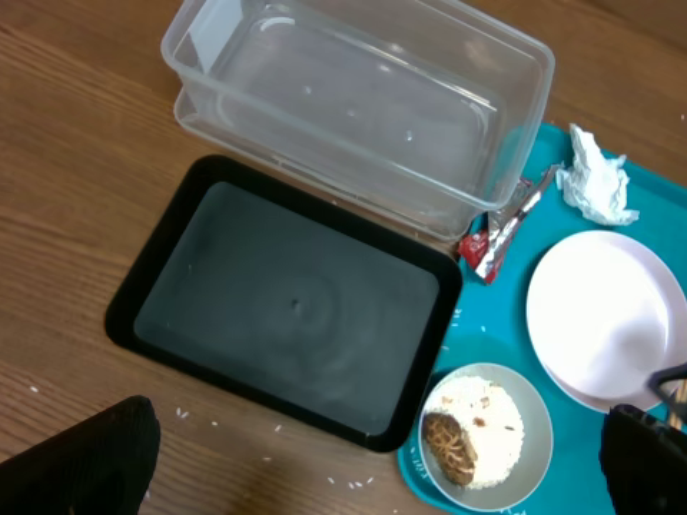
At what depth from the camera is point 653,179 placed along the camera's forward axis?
0.50 m

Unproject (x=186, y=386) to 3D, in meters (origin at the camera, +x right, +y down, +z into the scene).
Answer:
(-0.134, 0.112, 0.411)

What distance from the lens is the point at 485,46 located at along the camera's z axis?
0.44 metres

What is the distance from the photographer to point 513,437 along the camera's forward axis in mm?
416

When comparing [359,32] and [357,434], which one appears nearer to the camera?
[357,434]

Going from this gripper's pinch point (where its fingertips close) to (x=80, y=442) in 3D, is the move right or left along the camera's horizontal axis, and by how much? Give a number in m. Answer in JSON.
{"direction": "left", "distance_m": 0.048}

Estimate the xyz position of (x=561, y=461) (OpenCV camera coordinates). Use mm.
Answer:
(210, 196, 427)

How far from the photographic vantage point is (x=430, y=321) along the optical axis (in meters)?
0.45

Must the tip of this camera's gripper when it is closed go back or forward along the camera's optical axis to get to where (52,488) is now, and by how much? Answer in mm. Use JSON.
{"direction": "back", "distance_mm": 26}

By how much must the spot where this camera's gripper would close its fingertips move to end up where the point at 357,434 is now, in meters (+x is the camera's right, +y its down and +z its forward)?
(0.006, 0.124, 0.320)

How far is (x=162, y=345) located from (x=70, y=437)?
36.3 centimetres

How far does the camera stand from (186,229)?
1.458 ft

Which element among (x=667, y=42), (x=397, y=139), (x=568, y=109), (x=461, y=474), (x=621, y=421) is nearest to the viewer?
(x=621, y=421)

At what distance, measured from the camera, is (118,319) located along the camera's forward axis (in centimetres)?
41.7

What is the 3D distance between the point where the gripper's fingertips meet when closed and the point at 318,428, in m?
0.34

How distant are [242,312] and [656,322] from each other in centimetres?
42.8

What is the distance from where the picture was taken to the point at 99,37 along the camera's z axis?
0.48 metres

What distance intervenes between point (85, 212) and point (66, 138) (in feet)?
0.25

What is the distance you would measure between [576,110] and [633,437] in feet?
1.78

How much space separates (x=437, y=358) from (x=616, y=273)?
22.6 cm

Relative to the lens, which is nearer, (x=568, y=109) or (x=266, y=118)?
(x=266, y=118)

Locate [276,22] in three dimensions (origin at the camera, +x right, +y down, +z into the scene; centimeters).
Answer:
(-7.0, -25.3, 50.6)

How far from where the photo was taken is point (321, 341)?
431 millimetres

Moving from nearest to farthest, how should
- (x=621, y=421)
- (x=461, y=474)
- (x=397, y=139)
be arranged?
(x=621, y=421), (x=461, y=474), (x=397, y=139)

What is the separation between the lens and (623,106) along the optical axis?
54.0cm

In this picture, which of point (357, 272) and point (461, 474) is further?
point (357, 272)

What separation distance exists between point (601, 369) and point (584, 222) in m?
0.16
